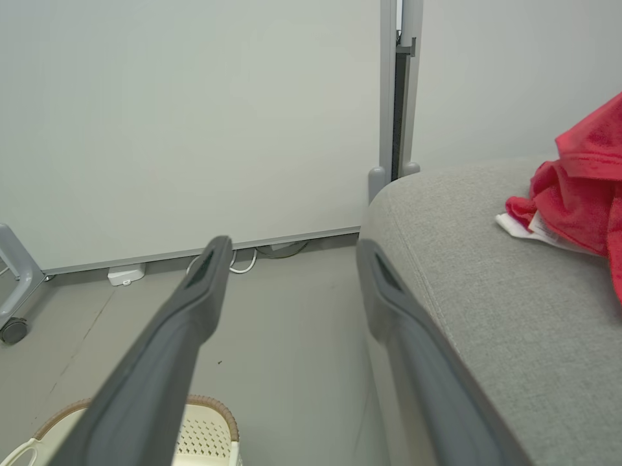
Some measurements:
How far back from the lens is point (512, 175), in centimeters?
41
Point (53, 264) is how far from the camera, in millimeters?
823
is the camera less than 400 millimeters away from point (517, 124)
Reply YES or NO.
NO
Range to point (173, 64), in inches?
23
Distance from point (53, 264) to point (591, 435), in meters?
1.09
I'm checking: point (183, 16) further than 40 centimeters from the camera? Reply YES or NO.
YES
